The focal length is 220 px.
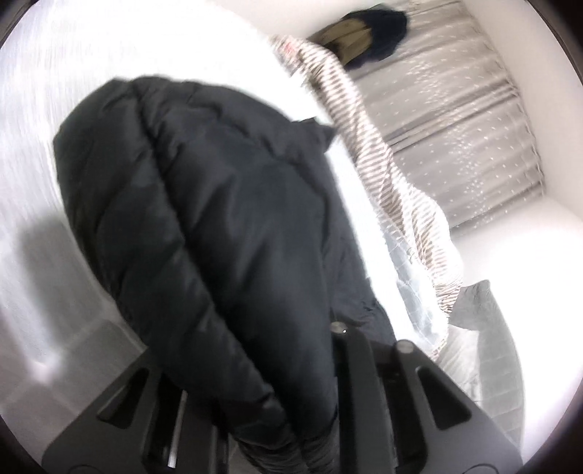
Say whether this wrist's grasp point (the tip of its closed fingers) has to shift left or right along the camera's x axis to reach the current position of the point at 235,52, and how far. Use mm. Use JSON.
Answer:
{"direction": "left", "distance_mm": 113}

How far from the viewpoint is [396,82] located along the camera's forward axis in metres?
1.640

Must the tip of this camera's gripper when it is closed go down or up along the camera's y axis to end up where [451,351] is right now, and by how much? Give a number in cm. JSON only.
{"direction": "down", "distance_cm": 60.8}

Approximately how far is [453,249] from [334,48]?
6.400 feet

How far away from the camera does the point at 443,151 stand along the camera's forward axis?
172.3 cm

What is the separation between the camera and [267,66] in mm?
527

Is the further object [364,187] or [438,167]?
[438,167]

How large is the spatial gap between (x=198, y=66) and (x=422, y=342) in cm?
122.5

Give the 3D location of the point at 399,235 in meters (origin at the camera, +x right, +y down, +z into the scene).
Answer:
(0.442, 0.008, 0.776)

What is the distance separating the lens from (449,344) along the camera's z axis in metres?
0.874

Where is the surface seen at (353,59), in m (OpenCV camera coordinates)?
(0.686, -1.704, 1.631)

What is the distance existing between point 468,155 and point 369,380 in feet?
8.350

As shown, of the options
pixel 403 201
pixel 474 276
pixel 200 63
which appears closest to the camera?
pixel 200 63

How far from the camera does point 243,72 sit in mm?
380

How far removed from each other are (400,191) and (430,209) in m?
0.216

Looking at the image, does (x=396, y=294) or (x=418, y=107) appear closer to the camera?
(x=396, y=294)

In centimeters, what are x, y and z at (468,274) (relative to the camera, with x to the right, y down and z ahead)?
(167.5, 37.4, 150.0)

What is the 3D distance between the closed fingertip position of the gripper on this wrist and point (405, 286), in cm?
81.9

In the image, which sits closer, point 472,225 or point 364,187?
point 364,187

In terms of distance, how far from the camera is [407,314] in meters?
0.810

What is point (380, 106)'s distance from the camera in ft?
6.013

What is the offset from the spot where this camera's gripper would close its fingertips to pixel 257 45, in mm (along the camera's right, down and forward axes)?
(-87, -662, 421)

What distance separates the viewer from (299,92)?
2.274 feet

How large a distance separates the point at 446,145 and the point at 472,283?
4.411 ft

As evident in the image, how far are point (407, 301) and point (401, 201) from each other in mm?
406

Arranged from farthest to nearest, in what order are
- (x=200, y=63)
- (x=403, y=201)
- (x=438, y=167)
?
1. (x=438, y=167)
2. (x=403, y=201)
3. (x=200, y=63)

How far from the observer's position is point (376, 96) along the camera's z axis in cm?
180.4
